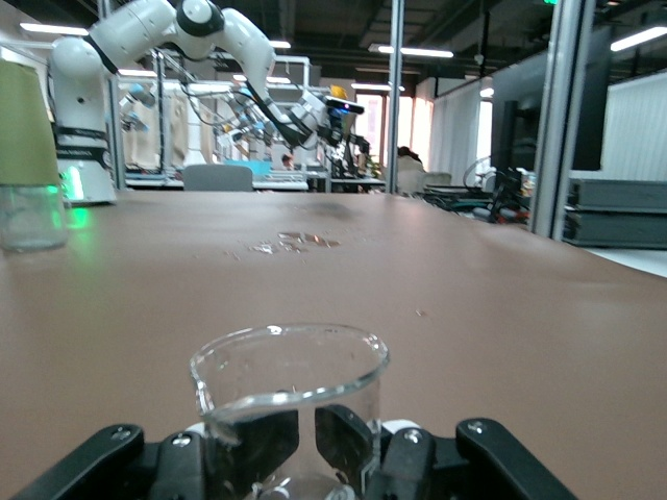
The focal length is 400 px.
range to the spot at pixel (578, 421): 201 mm
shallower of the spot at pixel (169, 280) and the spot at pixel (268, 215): The spot at pixel (169, 280)
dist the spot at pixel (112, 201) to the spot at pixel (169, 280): 824 mm
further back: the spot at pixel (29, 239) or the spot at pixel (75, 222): The spot at pixel (75, 222)
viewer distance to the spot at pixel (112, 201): 1093 mm
